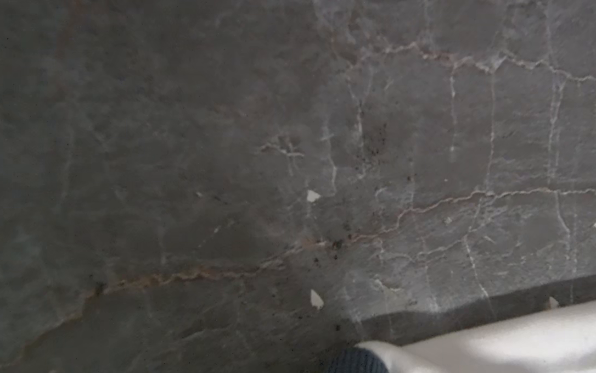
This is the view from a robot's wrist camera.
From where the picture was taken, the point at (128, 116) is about 8.6 centimetres away.
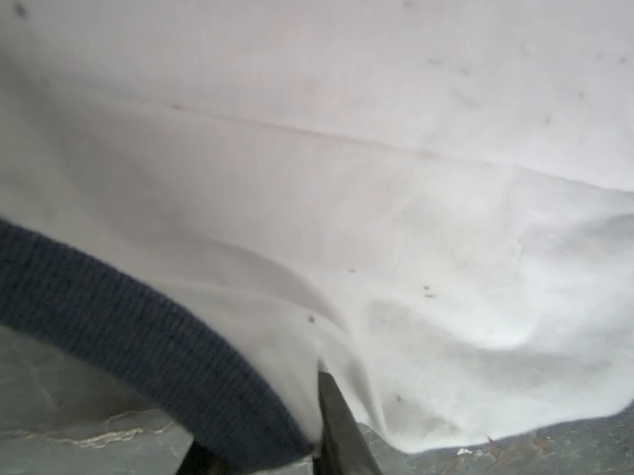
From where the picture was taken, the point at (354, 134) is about 7.8 centimetres away.
